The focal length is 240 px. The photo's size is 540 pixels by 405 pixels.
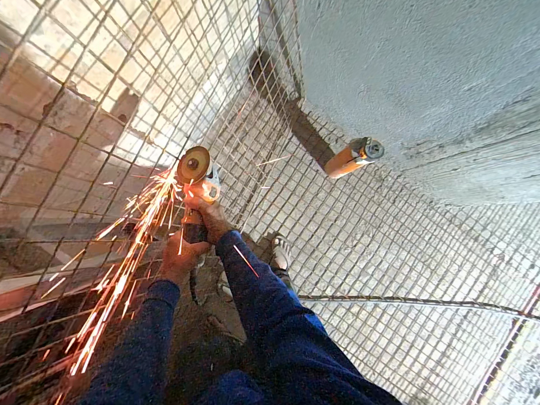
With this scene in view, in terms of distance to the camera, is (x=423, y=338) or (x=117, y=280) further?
(x=423, y=338)

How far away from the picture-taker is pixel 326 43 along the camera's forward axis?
2.950 feet

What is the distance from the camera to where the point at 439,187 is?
3.904ft

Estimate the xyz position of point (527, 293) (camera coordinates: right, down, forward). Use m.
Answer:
(1.386, 0.488, 1.281)

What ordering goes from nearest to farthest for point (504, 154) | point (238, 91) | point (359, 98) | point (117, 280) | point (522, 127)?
point (117, 280)
point (522, 127)
point (504, 154)
point (359, 98)
point (238, 91)

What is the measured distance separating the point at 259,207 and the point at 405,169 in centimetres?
78.9

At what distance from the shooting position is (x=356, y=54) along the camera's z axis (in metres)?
0.858

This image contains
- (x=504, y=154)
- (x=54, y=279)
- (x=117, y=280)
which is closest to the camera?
(x=54, y=279)

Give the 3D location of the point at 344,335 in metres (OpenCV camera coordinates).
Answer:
(0.390, 0.700, 1.254)

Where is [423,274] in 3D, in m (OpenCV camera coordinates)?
(0.830, 0.388, 1.288)

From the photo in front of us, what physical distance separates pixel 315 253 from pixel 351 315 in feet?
1.239

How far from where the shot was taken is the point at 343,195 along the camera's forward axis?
129.5 centimetres

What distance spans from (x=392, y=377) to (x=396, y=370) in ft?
0.143

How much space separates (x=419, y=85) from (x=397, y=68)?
0.091 meters

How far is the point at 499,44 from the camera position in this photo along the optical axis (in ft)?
1.857

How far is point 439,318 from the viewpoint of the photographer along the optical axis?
1277 mm

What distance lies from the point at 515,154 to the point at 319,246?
0.835m

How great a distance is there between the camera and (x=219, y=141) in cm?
129.6

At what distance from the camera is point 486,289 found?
1289 millimetres

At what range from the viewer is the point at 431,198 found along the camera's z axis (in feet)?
4.194

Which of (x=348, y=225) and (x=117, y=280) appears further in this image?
(x=348, y=225)

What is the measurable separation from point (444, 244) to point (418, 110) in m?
0.819
